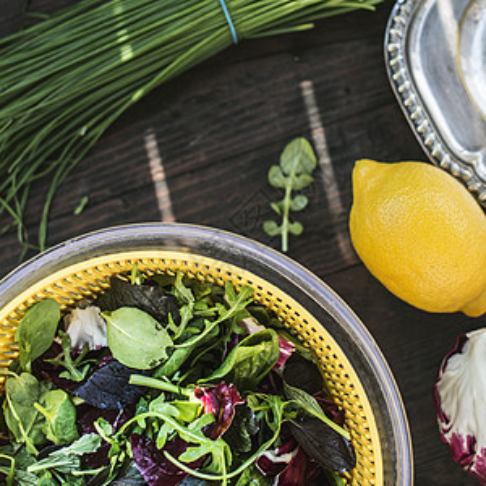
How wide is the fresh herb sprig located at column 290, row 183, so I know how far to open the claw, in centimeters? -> 2.2 centimetres
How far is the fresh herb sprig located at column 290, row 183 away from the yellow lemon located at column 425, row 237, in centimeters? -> 8.7 centimetres
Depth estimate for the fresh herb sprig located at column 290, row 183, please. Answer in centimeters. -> 47.6 centimetres
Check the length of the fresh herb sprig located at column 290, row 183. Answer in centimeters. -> 5.9 centimetres
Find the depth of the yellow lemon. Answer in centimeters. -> 41.8 centimetres
